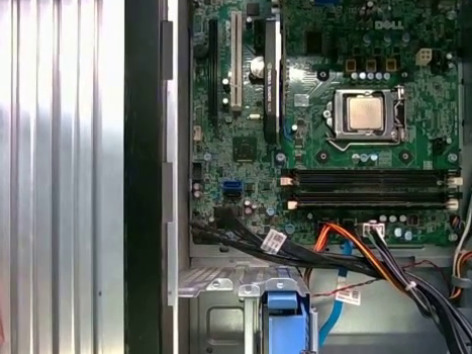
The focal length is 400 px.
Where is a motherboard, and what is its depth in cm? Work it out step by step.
Location: (325, 84)
Edges: (192, 109), (459, 109)
Size in pixels = 459 - 192 = 267 px
Physical size: about 24.4 cm
Depth = focal length * physical size / size in pixels = 400 * 24.4 / 267 = 36.6 cm
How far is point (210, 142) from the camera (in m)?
0.364
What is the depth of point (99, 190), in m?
0.383
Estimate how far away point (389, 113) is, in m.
0.361
